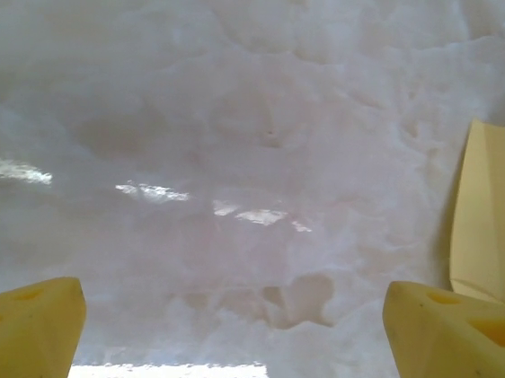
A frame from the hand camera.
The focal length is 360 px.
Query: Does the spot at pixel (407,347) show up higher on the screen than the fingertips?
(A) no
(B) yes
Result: (A)
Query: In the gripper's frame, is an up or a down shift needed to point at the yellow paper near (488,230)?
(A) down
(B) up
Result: (A)
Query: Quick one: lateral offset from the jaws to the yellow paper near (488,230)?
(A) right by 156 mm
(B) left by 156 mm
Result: (A)
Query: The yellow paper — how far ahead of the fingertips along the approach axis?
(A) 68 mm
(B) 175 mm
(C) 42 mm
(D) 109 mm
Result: (D)
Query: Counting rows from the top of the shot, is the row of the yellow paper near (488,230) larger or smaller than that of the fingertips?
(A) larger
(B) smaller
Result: (B)
